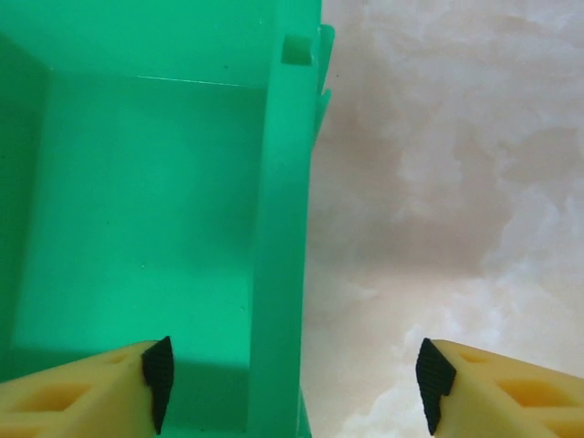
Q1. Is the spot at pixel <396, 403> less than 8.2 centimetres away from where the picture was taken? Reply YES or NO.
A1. NO.

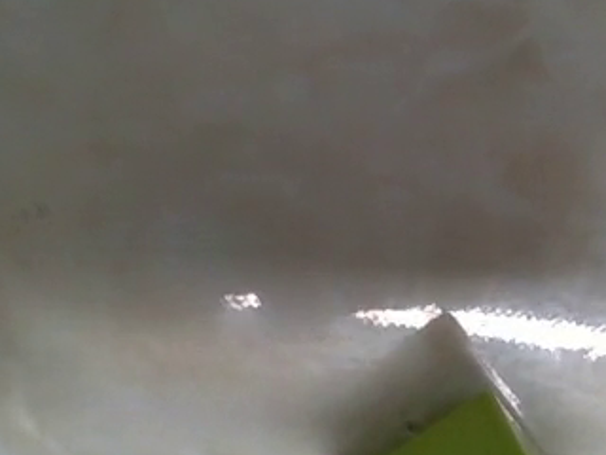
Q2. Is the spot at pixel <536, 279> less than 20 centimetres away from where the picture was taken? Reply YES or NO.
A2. YES.

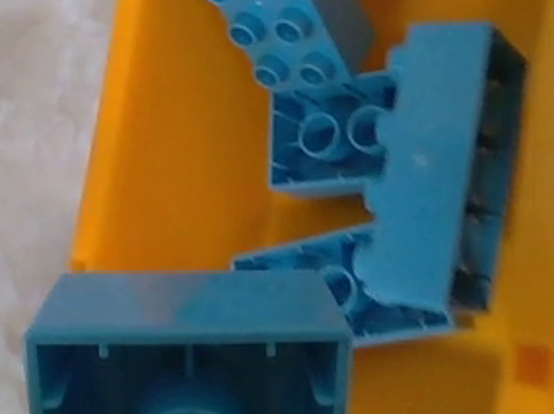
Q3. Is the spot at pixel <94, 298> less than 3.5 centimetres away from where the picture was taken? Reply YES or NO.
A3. NO.

